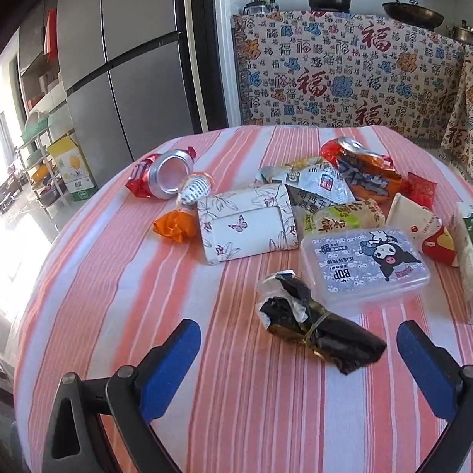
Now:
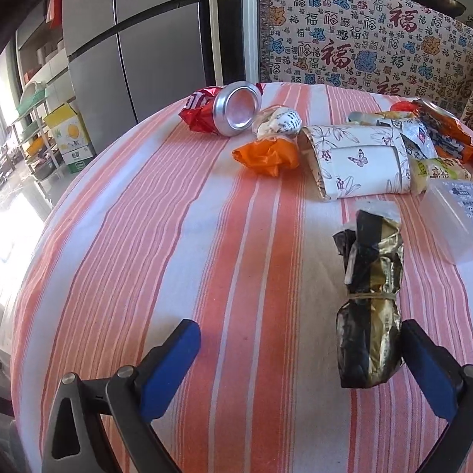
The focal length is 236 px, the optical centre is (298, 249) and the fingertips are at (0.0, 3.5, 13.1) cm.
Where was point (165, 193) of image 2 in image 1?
[114, 254]
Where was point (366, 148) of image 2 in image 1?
[247, 213]
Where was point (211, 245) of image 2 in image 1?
[132, 300]
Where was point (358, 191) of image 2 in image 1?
[240, 253]
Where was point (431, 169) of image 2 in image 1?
[319, 222]
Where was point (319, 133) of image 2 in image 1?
[204, 206]
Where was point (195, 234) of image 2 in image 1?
[125, 290]
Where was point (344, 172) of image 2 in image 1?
[223, 239]
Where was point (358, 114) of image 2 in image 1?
[268, 168]
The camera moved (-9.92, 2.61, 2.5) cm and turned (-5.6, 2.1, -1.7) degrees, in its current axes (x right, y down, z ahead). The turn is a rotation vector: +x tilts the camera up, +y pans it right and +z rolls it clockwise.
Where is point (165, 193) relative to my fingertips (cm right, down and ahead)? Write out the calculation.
Same point in image 1: (114, 254)
Lens distortion: too large to triangulate
Depth by eye ≈ 16.7 cm
Right of the camera ≈ -10.9 cm
Down from the camera ≈ -4.6 cm
From the fingertips = (right, down, depth) - fingertips = (-10.9, -4.6, 16.7) - (0.0, 3.5, 13.1) = (-10.9, -8.1, 3.6) cm
Between the fingers? no
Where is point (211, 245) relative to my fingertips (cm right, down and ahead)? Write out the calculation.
Same point in image 1: (132, 300)
Lens distortion: too large to triangulate
Depth by eye ≈ 13.9 cm
Right of the camera ≈ -5.4 cm
Down from the camera ≈ -0.3 cm
From the fingertips = (right, down, depth) - fingertips = (-5.4, -0.3, 13.9) - (0.0, 3.5, 13.1) = (-5.4, -3.8, 0.8) cm
Between the fingers? no
